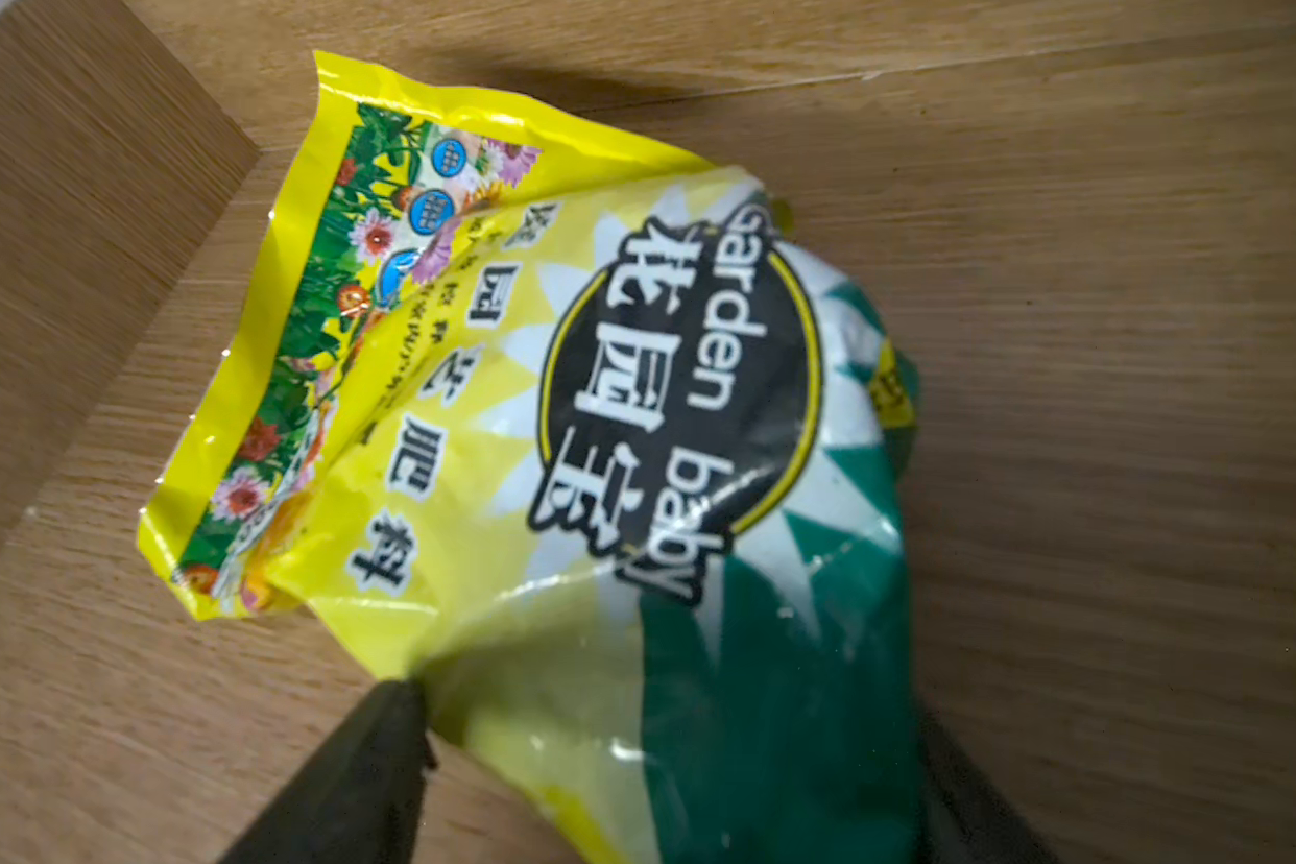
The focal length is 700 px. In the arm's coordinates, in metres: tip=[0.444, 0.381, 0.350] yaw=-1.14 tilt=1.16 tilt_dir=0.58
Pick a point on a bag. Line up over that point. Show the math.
Bag: at (545, 444)
Where the gripper would land: (677, 757)
Gap right in the picture ≈ 0.001 m
Gap up in the picture ≈ 0.024 m
Picture right, in the arm's axes = (cos(yaw), sin(yaw)) = (cos(-1.14), sin(-1.14)) = (0.418, -0.909)
Picture up, in the arm's axes = (-sin(yaw), cos(yaw)) = (0.909, 0.418)
Move = gap right · picture right + gap up · picture up = 0.001 · (0.418, -0.909) + 0.024 · (0.909, 0.418) = (0.022, 0.009) m
Target = tip + move = (0.444, 0.381) + (0.022, 0.009) = (0.466, 0.390) m
Length of the move = √(0.022² + 0.009²) = 0.024 m
Lined up before the move (within 0.02 m)? 0.024 ≥ 0.02, so no
